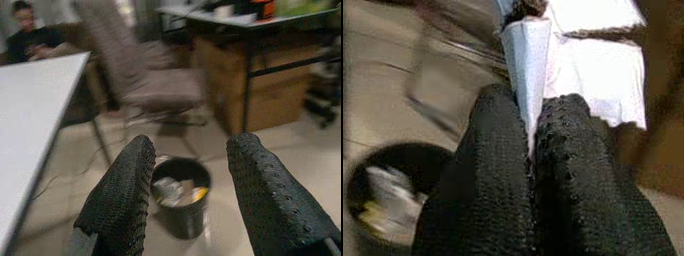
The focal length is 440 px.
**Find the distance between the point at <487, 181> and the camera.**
6.6 centimetres

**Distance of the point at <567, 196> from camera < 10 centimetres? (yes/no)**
Yes

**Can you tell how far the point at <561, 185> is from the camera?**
6.9 centimetres

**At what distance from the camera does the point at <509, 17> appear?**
9.9 centimetres

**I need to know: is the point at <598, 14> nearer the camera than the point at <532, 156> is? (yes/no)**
No

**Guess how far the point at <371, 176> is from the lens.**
85.6 centimetres

